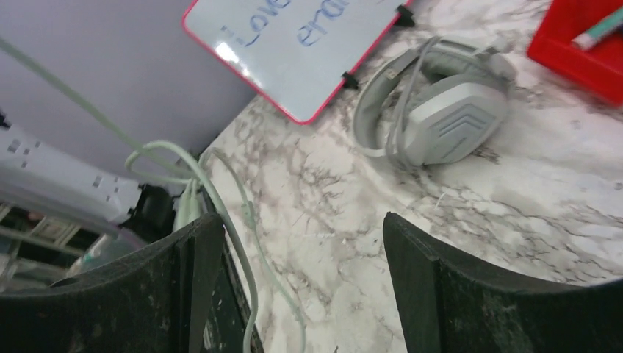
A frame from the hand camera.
- Would a small pan to the right move the grey-white headphones closer to the edge of the picture?
- No.
- Want the grey-white headphones farther from the image centre? Push it from which side, right or left?
- Left.
- Relative to the ear cup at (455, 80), is a leftward gripper move in the camera view a move toward or away from it?
- Away from.
